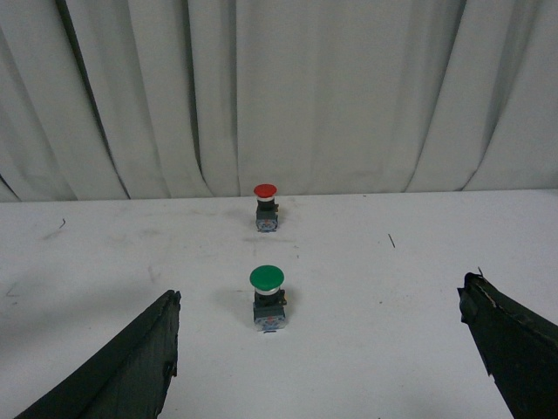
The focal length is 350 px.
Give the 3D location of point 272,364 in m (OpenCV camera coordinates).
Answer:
(-0.008, 0.163, 0.374)

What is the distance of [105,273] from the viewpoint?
0.514 metres

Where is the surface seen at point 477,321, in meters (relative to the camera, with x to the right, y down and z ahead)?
(0.054, 0.029, 0.094)

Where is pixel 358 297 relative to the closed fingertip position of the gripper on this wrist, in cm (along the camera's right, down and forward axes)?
(9.6, 8.7, 35.7)

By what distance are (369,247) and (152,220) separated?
1.277 feet

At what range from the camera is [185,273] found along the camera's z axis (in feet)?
1.667

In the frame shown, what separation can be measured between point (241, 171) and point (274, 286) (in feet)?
1.117

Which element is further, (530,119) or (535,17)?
(530,119)

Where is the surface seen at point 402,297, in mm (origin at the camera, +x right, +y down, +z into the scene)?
(161, 109, 454)

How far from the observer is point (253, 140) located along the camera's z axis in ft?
2.033

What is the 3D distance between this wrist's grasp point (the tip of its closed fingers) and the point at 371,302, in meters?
0.376

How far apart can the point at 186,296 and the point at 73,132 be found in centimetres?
38.0

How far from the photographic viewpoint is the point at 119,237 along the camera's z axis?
23.41 inches

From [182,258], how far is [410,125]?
443 mm

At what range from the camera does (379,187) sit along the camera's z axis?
2.261 ft

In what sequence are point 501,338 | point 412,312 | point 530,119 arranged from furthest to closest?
point 530,119
point 412,312
point 501,338

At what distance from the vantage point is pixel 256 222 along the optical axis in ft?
1.929

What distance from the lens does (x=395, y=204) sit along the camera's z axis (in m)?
0.664

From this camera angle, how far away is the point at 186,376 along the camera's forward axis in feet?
1.198

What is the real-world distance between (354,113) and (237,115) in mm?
199

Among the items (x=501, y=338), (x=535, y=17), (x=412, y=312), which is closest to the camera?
(x=501, y=338)

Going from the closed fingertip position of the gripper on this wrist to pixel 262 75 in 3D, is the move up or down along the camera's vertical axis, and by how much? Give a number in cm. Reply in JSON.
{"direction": "up", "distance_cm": 24.4}

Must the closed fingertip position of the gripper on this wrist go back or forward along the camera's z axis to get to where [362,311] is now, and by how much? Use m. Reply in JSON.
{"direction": "forward", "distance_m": 0.336}

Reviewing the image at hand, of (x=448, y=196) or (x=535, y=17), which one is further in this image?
(x=448, y=196)

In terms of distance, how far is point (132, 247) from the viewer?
568mm

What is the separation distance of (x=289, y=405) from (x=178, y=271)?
0.259 m

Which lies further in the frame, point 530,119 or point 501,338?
point 530,119
